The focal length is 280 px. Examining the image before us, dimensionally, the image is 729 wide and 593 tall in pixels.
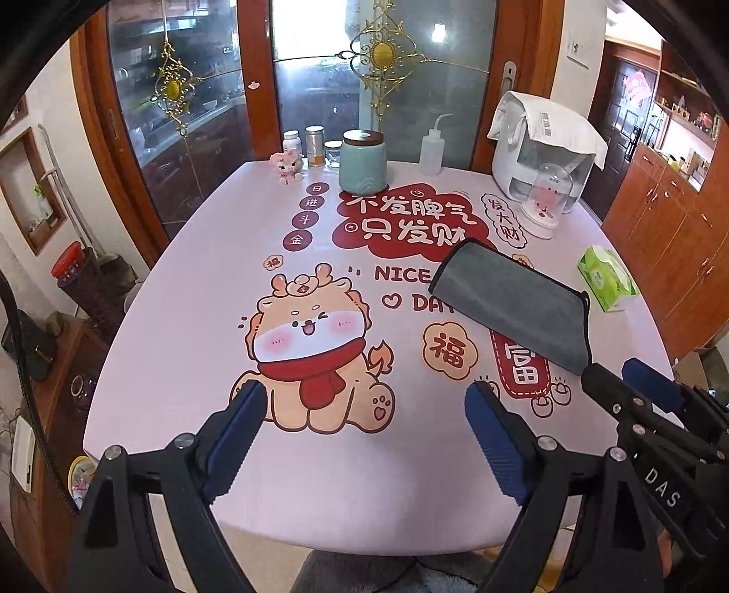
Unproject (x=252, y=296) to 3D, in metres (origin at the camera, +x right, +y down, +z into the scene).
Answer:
(-0.175, -0.021, 0.424)

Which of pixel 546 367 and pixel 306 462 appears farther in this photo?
pixel 546 367

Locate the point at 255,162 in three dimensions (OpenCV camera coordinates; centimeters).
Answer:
(-33.8, -46.5, 75.3)

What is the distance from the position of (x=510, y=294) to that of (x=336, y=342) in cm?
29.7

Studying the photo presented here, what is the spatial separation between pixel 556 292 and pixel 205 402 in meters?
0.601

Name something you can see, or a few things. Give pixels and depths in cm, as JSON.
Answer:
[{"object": "pink printed table", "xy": [182, 319], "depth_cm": 39.2}, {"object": "grey towel", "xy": [515, 301], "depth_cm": 41.6}]

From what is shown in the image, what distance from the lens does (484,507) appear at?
24.2 cm

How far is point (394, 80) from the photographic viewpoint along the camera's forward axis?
0.567 m

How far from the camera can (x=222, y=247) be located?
49.8 cm

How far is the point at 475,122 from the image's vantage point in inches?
25.44

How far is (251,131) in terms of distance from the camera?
0.686m

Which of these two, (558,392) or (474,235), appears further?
(474,235)

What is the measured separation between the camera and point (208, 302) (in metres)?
0.415

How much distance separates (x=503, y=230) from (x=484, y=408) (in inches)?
22.56

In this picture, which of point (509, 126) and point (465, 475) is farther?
point (509, 126)

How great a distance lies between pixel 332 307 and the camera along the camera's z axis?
0.413m

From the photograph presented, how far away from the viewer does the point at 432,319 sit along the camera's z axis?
1.322ft

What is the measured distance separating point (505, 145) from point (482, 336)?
20.84 inches
